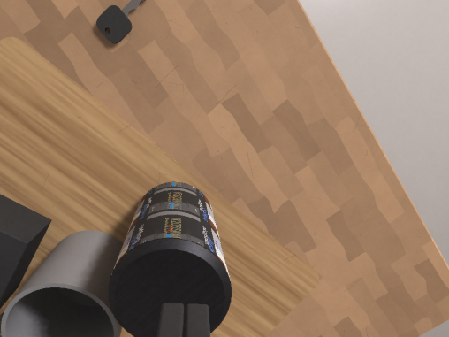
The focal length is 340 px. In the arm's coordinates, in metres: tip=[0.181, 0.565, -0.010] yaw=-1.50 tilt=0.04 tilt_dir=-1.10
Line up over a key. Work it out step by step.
Key: pixel (120, 18)
Going straight down, the gripper lands at: (183, 278)
Error right in the image ≈ -0.051 m
Error up in the image ≈ 0.141 m
Image right, in the arm's axes = (cos(yaw), sin(yaw)) = (cos(-1.50), sin(-1.50)) = (0.071, -0.997)
Image up, in the arm's axes = (-sin(yaw), cos(yaw)) = (0.997, 0.071)
Move = error right · image right + error up · image up = -0.051 · (0.071, -0.997) + 0.141 · (0.997, 0.071) = (0.137, 0.061) m
Target = tip + move = (0.181, 0.565) + (0.137, 0.061) = (0.318, 0.626) m
Length of the move = √(0.137² + 0.061²) = 0.150 m
Lined up before moving (within 0.02 m)? 0.150 ≥ 0.02, so no
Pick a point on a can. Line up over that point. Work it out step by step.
Can: pixel (169, 262)
Going straight down, the gripper lands at: (183, 278)
Error right in the image ≈ -0.008 m
Error up in the image ≈ 0.010 m
Image right, in the arm's axes = (cos(yaw), sin(yaw)) = (cos(-1.50), sin(-1.50)) = (0.071, -0.997)
Image up, in the arm's axes = (-sin(yaw), cos(yaw)) = (0.997, 0.071)
Move = error right · image right + error up · image up = -0.008 · (0.071, -0.997) + 0.010 · (0.997, 0.071) = (0.009, 0.009) m
Target = tip + move = (0.181, 0.565) + (0.009, 0.009) = (0.190, 0.574) m
Length of the move = √(0.009² + 0.009²) = 0.013 m
Lined up before moving (within 0.02 m)? 0.013 < 0.02, so yes
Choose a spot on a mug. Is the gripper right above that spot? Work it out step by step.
Mug: pixel (63, 316)
Going straight down, the gripper lands at: (183, 278)
Error right in the image ≈ -0.098 m
Error up in the image ≈ -0.094 m
Image right, in the arm's axes = (cos(yaw), sin(yaw)) = (cos(-1.50), sin(-1.50)) = (0.071, -0.997)
Image up, in the arm's axes = (-sin(yaw), cos(yaw)) = (0.997, 0.071)
Move = error right · image right + error up · image up = -0.098 · (0.071, -0.997) + (-0.094) · (0.997, 0.071) = (-0.101, 0.091) m
Target = tip + move = (0.181, 0.565) + (-0.101, 0.091) = (0.080, 0.656) m
Length of the move = √((-0.101)² + 0.091²) = 0.136 m
Lined up (within 0.02 m)? 0.136 ≥ 0.02, so no
